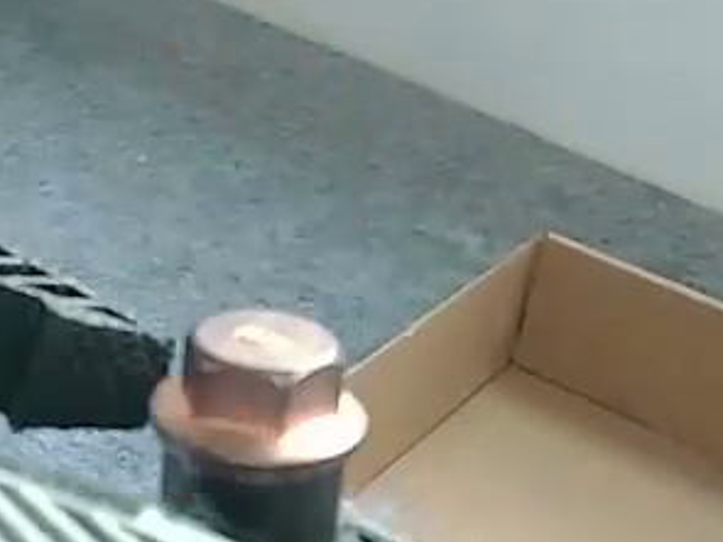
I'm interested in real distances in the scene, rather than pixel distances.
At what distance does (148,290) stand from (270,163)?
0.12 m

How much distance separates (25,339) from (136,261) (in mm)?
302

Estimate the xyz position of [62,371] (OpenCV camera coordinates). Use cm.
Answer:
(-3.2, 1.1, 11.7)

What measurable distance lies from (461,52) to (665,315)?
25.8cm

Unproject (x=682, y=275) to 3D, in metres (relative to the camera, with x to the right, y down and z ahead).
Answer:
(0.127, 0.002, 0.448)

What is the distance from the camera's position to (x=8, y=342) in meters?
0.12

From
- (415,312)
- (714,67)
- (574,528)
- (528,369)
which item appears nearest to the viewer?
(574,528)

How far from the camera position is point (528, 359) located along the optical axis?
373mm

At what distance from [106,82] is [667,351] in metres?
0.32

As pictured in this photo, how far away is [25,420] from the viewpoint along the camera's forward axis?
0.386 feet

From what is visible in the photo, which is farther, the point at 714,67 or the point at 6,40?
the point at 6,40

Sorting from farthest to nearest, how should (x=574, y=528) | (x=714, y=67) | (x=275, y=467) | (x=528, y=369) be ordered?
1. (x=714, y=67)
2. (x=528, y=369)
3. (x=574, y=528)
4. (x=275, y=467)

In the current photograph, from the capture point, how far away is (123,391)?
0.12 meters

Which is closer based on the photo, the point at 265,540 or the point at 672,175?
the point at 265,540

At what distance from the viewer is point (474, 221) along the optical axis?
1.536 ft

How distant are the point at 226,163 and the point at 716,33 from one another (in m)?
0.21

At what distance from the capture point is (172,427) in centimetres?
9.9

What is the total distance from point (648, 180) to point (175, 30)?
0.27 meters

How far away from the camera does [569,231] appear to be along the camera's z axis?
0.47 meters

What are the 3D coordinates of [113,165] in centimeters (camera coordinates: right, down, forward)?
(-10.7, -4.6, 47.7)

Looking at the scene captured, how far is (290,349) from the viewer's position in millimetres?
99

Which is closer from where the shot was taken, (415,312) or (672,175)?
(415,312)

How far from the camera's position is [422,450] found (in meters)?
0.33
